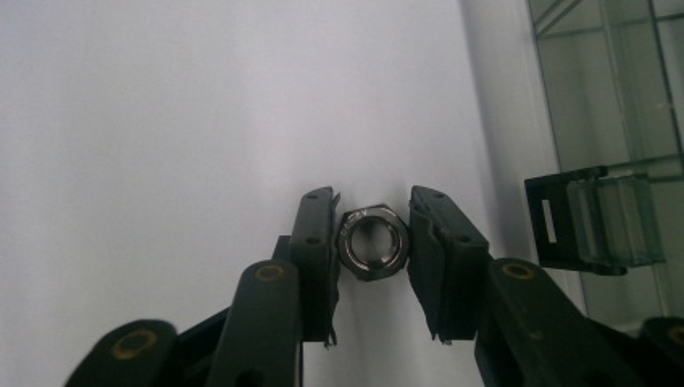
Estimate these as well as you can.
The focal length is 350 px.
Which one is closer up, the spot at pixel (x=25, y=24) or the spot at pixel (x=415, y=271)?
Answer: The spot at pixel (x=415, y=271).
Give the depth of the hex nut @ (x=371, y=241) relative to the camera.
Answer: 10.7 cm.
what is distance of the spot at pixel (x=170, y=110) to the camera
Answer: 11.3 cm.
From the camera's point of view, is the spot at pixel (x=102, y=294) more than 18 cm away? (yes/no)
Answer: No.
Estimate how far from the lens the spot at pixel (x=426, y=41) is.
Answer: 11.5 cm.
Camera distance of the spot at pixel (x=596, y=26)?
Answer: 11.3 cm.
